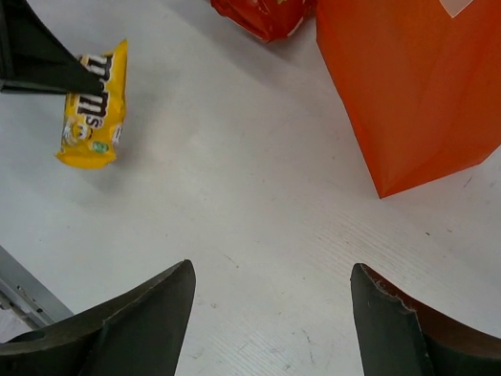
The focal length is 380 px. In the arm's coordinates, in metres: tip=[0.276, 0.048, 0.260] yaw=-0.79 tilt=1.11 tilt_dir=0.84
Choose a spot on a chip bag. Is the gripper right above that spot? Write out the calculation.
Chip bag: pixel (93, 117)
Where the gripper would land: (309, 298)
Error right in the image ~ -0.219 m
Error up in the image ~ 0.181 m
Image right, in the arm's axes = (cos(yaw), sin(yaw)) = (cos(-0.79), sin(-0.79)) = (0.704, -0.710)
Image up, in the arm's axes = (-sin(yaw), cos(yaw)) = (0.710, 0.704)
Move = error right * image right + error up * image up = -0.219 * (0.704, -0.710) + 0.181 * (0.710, 0.704) = (-0.026, 0.283) m
Target = tip + move = (0.276, 0.048) + (-0.026, 0.283) = (0.250, 0.331) m
Length of the move = sqrt((-0.026)**2 + 0.283**2) = 0.284 m
Lined up (within 0.02 m)? 0.284 >= 0.02, so no
